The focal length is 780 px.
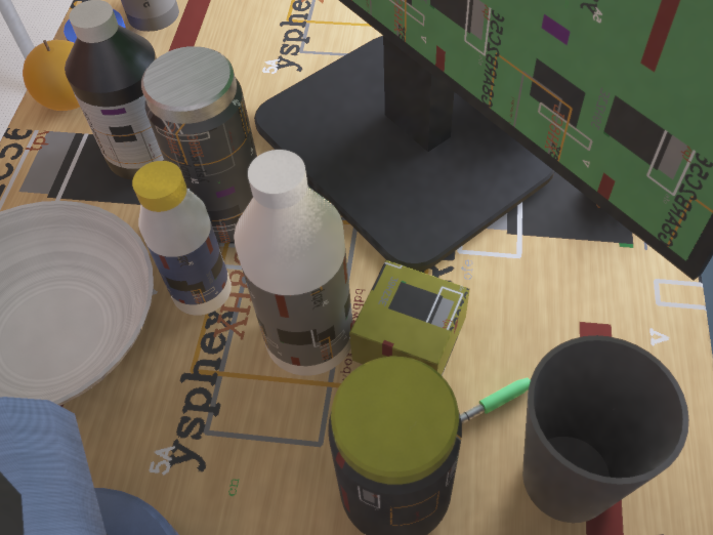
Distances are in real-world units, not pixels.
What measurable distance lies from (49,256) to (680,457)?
1.522 feet

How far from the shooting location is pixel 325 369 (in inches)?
21.15

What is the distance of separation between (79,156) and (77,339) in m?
0.18

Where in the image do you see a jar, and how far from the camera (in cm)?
(394, 448), 38.0 cm

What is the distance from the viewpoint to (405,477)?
0.38 meters

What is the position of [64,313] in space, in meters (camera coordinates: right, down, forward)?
(-0.213, 0.033, 0.572)

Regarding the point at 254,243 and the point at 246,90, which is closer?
the point at 254,243

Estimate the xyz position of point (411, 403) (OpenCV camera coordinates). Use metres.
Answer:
(0.028, 0.068, 0.392)

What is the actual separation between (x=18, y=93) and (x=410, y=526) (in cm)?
158.6

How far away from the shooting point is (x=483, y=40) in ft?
1.55

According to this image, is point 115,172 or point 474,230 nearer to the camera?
point 474,230

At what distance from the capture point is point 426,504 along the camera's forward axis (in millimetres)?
416

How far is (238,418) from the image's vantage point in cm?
52.5

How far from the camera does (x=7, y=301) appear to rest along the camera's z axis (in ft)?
1.90

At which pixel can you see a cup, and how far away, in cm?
[598,425], 47.9 cm

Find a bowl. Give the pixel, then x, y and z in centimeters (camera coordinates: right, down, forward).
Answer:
(51,300), at (-22.4, 2.4, 57.8)

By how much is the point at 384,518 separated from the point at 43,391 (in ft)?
0.85

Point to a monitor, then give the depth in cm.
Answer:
(555,70), 43.5 cm

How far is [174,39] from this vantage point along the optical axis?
737 mm

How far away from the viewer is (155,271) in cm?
59.3

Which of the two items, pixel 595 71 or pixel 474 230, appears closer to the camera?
pixel 595 71
